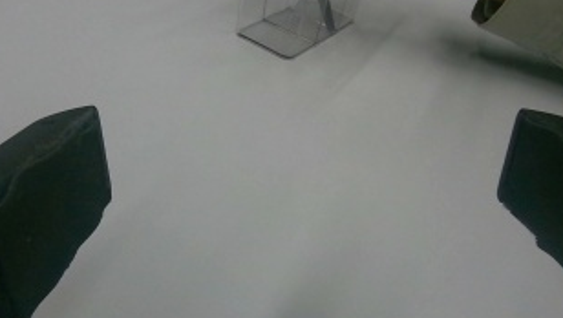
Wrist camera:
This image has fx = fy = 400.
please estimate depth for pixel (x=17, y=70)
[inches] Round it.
around 10 in
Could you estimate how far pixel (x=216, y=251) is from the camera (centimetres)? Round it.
around 19 cm
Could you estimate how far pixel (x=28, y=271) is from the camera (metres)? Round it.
around 0.06 m
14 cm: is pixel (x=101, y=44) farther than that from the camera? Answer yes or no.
yes
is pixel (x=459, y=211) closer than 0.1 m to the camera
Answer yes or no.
no
